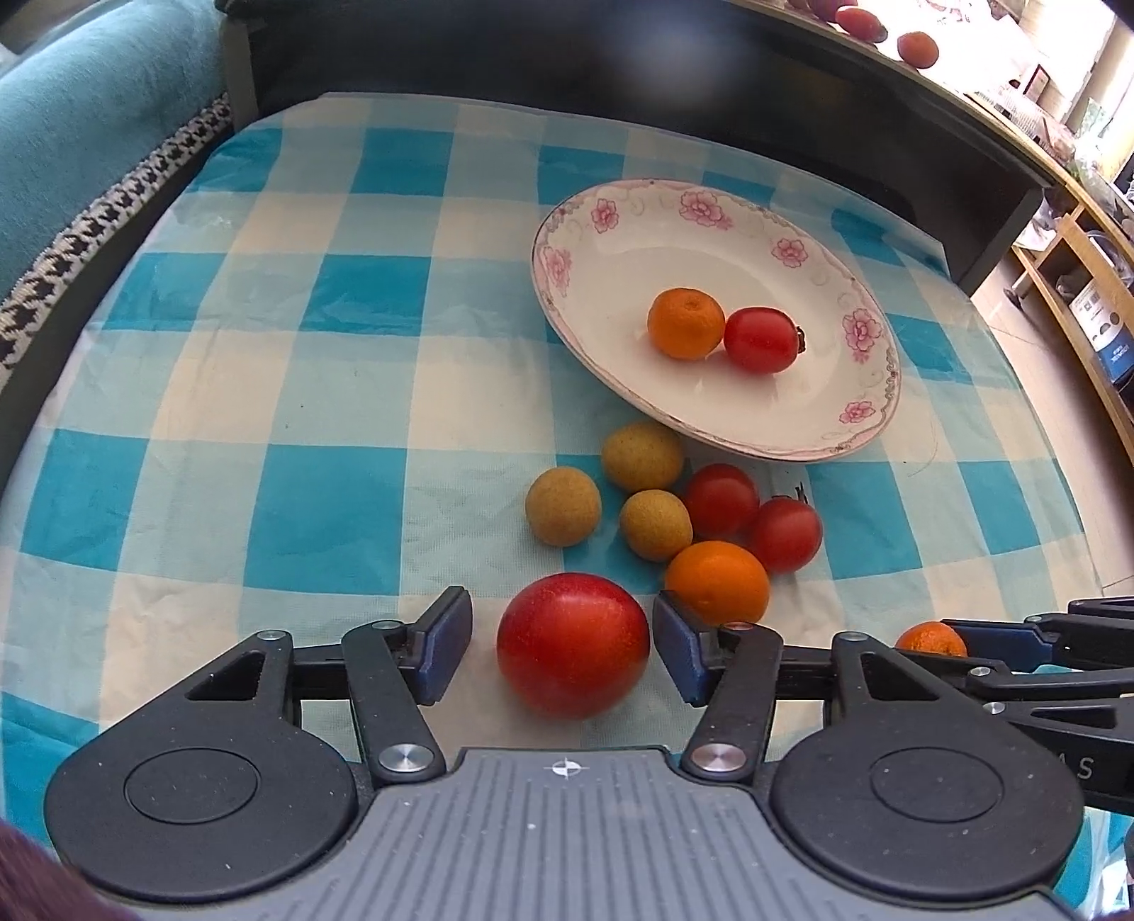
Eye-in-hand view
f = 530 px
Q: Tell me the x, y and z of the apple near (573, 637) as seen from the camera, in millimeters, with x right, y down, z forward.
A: 2, 38, 124
